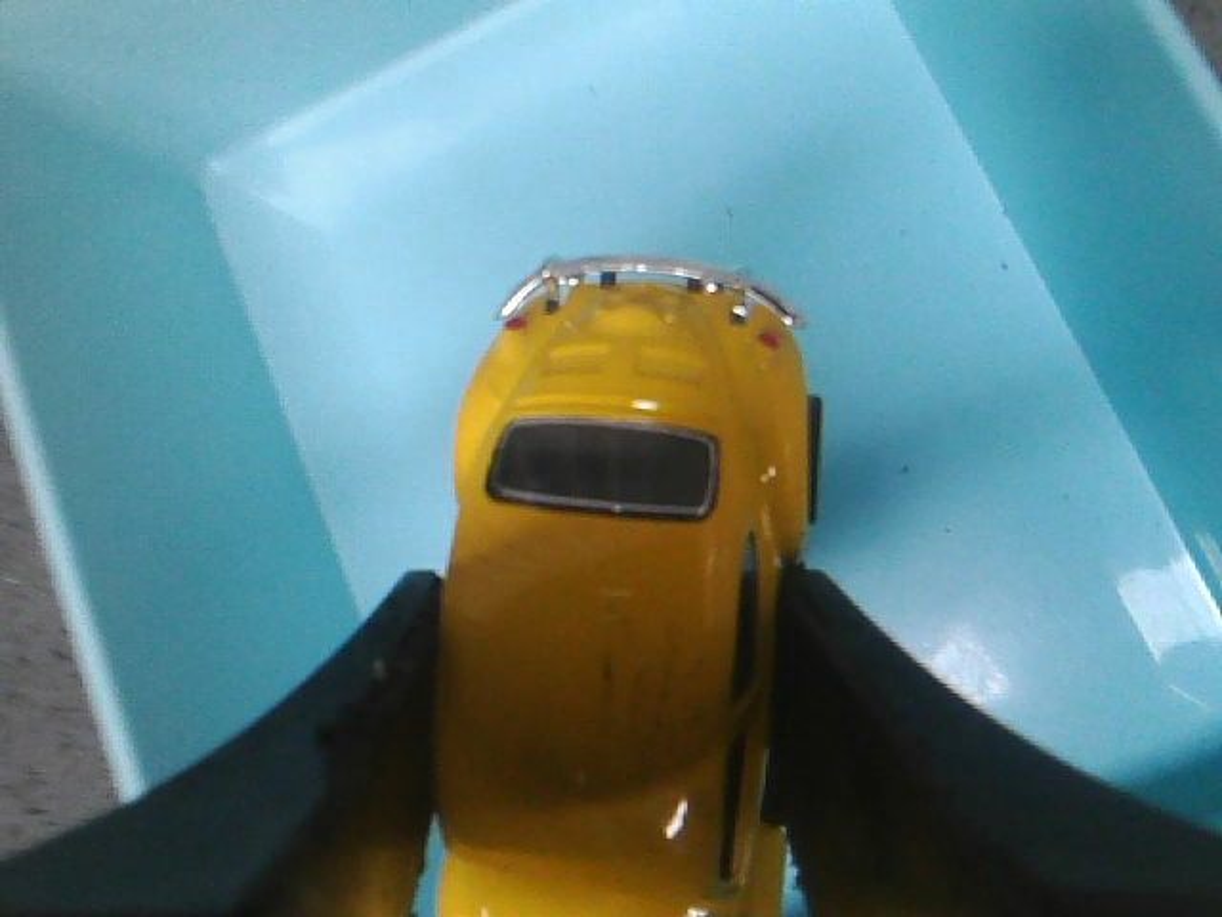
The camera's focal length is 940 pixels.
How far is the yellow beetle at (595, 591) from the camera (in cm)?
10.3
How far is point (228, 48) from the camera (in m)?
0.261
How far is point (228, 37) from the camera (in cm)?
25.7
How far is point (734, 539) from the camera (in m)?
0.097
